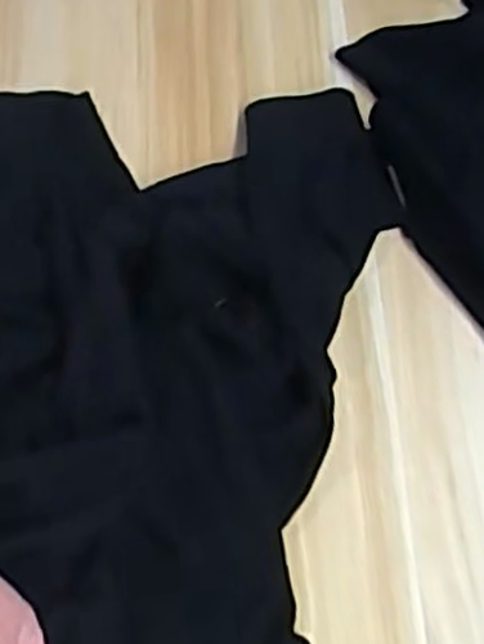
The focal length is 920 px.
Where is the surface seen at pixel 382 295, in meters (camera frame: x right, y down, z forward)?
(0.091, -0.018, 0.603)

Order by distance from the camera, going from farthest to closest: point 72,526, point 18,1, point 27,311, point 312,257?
point 18,1
point 312,257
point 27,311
point 72,526

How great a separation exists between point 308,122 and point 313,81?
3.6cm

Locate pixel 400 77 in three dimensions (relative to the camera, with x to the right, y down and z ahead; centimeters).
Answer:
(11.0, -16.9, 63.0)

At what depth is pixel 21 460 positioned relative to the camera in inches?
18.91

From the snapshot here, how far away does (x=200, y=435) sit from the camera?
556mm

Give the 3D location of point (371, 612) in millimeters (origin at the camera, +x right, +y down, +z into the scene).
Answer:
(72, 162, 545)

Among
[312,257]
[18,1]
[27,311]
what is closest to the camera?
[27,311]

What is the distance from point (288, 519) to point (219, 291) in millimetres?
141

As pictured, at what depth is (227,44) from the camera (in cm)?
65.7

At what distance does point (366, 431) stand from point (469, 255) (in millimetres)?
133

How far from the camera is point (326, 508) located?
56.1 cm

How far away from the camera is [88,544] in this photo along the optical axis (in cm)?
48.4

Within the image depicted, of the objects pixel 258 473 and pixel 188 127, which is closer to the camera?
pixel 258 473

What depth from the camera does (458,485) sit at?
0.58 meters

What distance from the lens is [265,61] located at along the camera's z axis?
2.128 ft

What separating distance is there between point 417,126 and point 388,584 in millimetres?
291

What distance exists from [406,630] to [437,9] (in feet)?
1.43

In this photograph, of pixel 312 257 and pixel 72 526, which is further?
pixel 312 257

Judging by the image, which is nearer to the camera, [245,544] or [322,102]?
[245,544]

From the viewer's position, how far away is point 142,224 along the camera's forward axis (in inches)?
22.60

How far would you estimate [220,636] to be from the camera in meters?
0.52

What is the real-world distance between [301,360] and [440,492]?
0.373 ft
